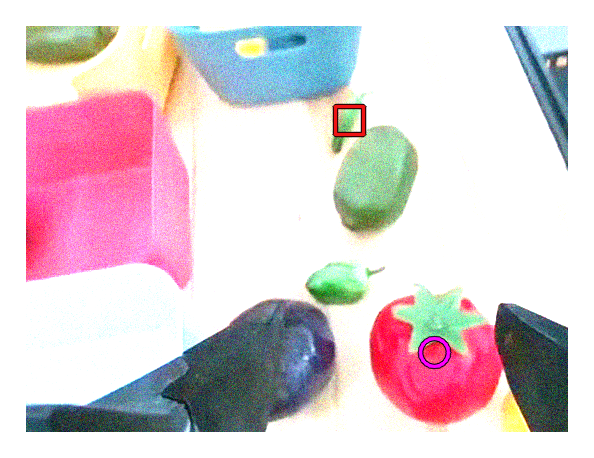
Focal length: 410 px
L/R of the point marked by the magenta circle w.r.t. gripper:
Right.
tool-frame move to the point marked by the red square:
0.014 meters to the left / 0.047 meters up / 0.231 meters forward.
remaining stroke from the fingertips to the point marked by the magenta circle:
0.062 meters.
